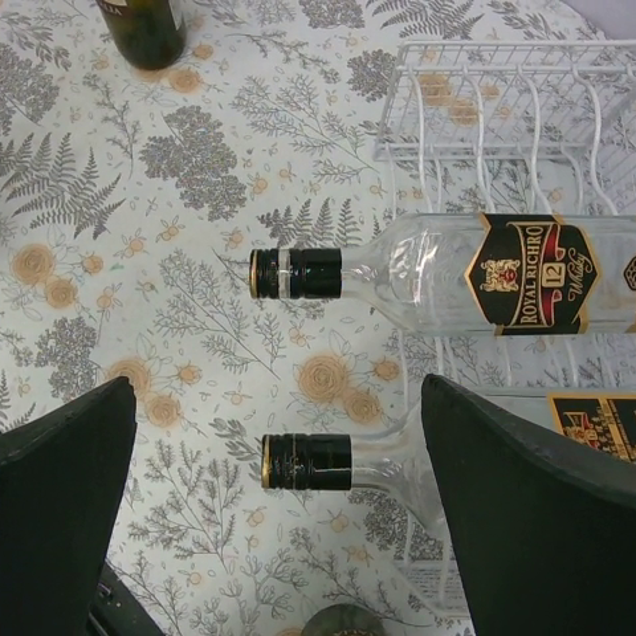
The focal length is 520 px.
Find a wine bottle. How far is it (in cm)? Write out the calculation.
Pixel: (149, 27)
Opposite edges: (111, 35), (184, 35)
Span in pixels = 184 − 111 = 73 px
Real span ≈ 7.0 cm
Distance from the camera = focal length × real span / span in pixels = 520 × 7.0 / 73 = 49.9 cm
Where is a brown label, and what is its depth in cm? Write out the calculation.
Pixel: (531, 277)
Opposite edges: (467, 274), (598, 274)
Span in pixels = 598 − 467 = 131 px
Real span ≈ 6.9 cm
Distance from the camera = focal length × real span / span in pixels = 520 × 6.9 / 131 = 27.4 cm
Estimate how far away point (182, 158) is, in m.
0.508
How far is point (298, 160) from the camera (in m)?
0.506
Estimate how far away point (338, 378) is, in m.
0.456
